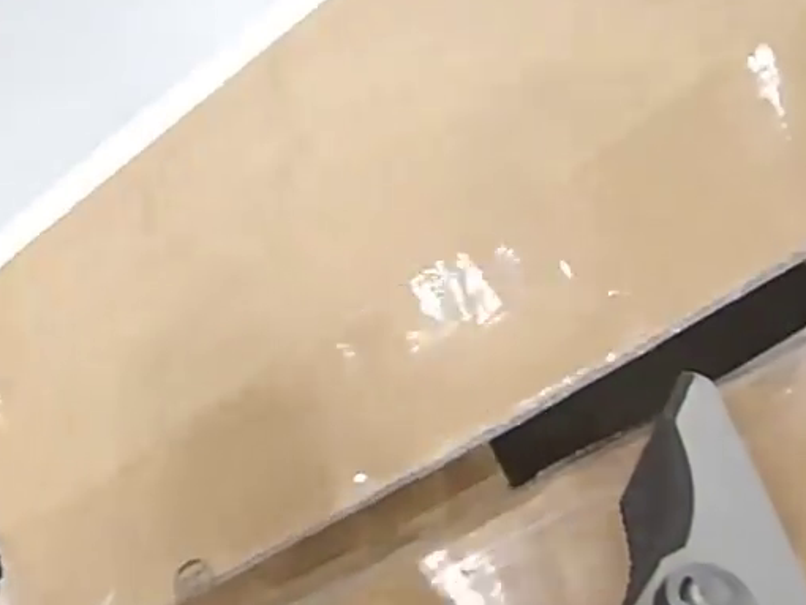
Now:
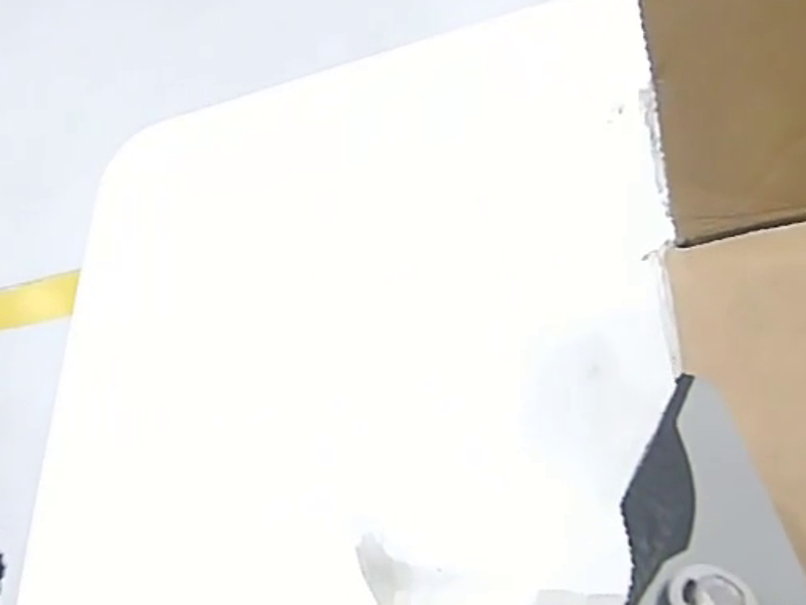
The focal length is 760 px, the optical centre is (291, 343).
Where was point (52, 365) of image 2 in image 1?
out of view
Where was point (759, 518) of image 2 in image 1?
on the gripper
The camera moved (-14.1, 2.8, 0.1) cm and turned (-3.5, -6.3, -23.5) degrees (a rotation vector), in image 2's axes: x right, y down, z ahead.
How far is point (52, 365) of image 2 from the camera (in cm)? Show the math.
Same point in image 1: out of view, so can't triangulate
Estimated depth ≈ 140.5 cm
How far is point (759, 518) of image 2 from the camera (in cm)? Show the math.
Same point in image 1: it moves with the camera, so can't triangulate
Estimated depth ≈ 9.3 cm
